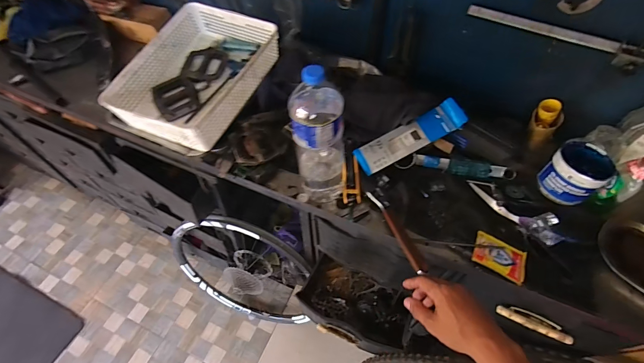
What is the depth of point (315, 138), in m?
0.550
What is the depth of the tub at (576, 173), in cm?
67.2
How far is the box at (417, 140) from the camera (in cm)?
70.8
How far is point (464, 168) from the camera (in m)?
0.707
